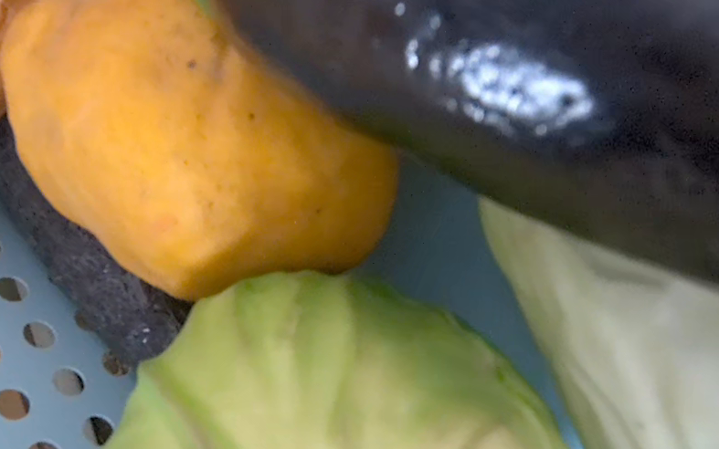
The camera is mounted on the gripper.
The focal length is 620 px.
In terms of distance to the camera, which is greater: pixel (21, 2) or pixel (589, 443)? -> Pixel (21, 2) is the more distant one.
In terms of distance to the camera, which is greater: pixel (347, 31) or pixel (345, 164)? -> Pixel (345, 164) is the more distant one.
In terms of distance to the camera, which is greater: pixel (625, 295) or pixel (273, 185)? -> Pixel (273, 185) is the more distant one.
